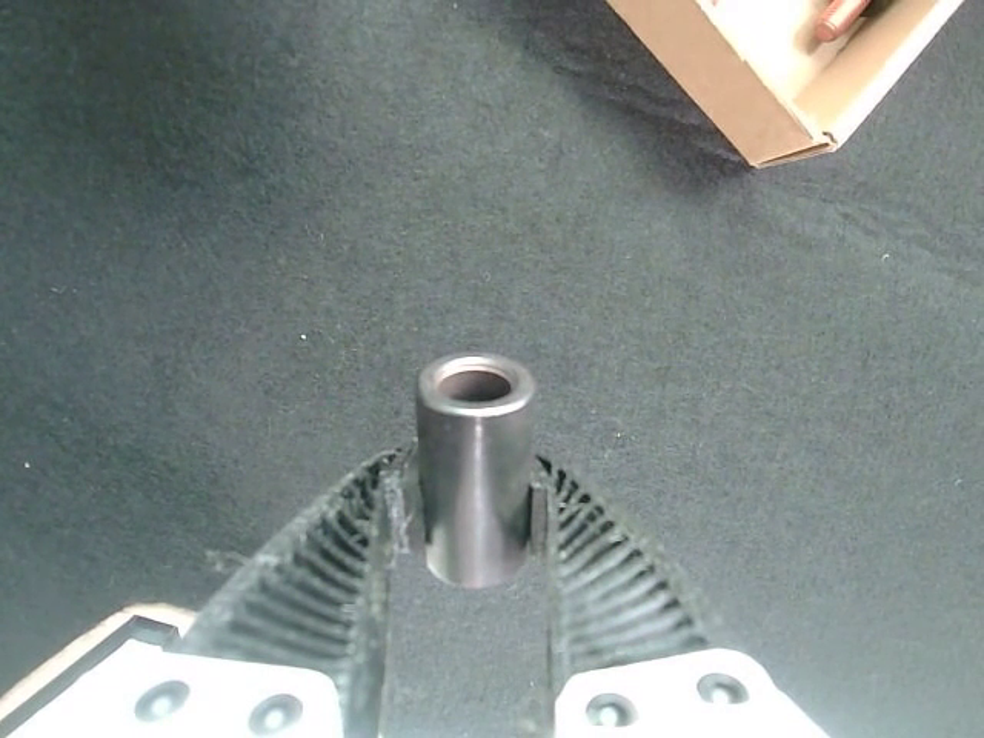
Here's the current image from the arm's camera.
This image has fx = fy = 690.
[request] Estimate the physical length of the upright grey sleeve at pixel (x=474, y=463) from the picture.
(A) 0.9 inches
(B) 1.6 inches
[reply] (B) 1.6 inches
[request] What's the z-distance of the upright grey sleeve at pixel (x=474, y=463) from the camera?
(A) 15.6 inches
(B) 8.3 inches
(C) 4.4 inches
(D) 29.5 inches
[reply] (C) 4.4 inches
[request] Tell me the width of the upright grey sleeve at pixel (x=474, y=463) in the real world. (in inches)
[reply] 0.7 inches.
